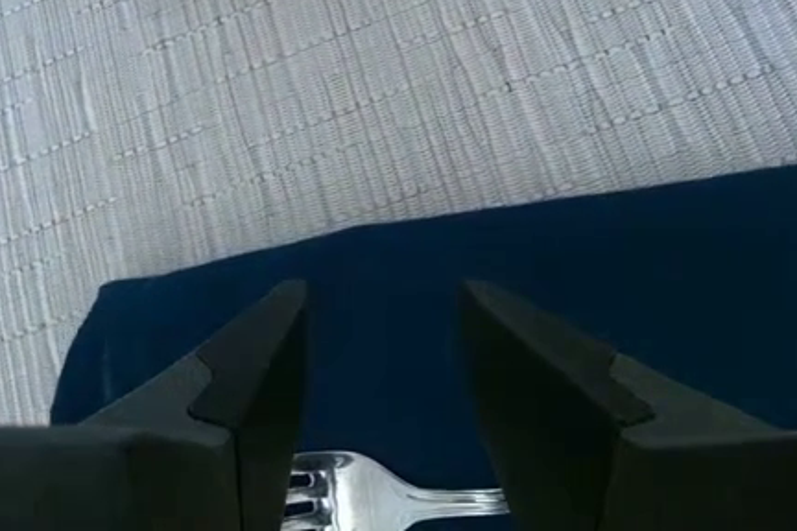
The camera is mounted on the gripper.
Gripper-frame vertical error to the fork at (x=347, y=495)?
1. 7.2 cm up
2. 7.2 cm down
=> 2.
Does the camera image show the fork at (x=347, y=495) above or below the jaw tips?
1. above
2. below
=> 2.
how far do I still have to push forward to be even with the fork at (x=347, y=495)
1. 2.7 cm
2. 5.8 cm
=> 1.
